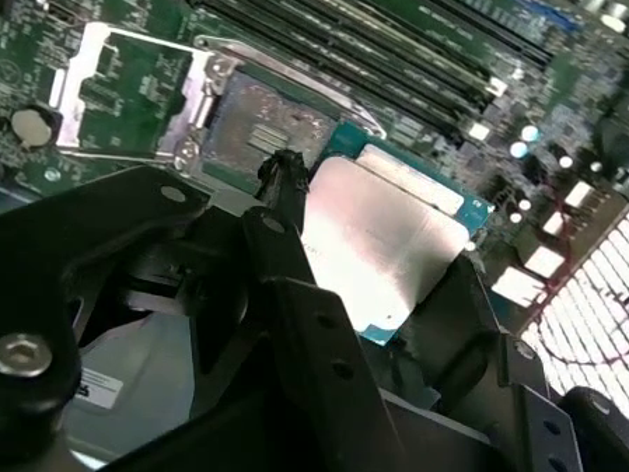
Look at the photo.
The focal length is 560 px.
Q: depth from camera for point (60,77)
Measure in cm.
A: 23.1 cm
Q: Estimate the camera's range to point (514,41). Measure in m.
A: 0.258 m
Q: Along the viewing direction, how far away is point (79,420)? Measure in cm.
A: 21.8 cm
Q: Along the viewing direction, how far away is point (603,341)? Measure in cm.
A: 22.9 cm
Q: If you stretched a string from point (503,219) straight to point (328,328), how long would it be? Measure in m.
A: 0.240 m
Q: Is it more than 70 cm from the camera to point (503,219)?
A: no
